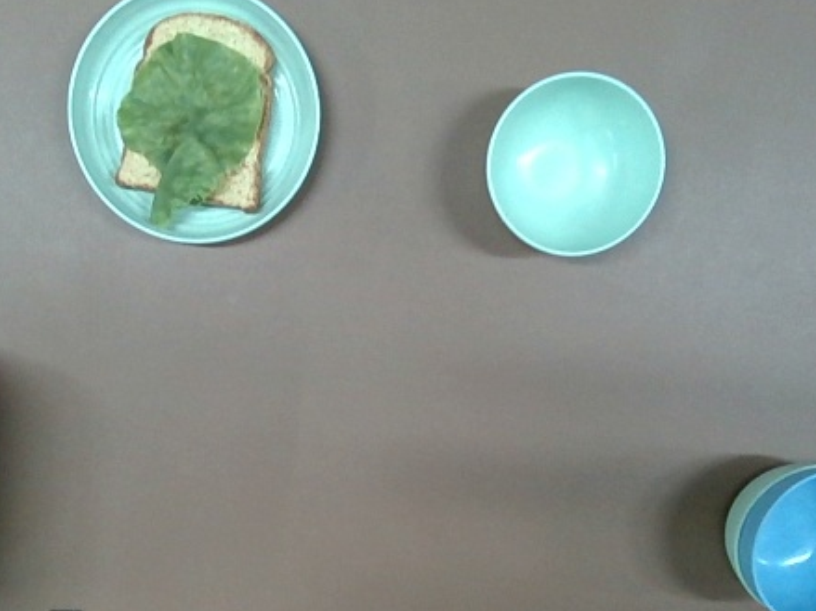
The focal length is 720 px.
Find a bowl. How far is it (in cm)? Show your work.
Location: (575, 153)
Edge pixels: (576, 73), (576, 255)
Apparent size = 255 − 73 = 182 px
Physical size ≈ 13.6 cm
Distance from the camera = focal length × physical size / apparent size = 720 × 13.6 / 182 = 53.8 cm
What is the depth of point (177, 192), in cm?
56.4
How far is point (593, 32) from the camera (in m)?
0.578
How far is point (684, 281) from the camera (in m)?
0.611
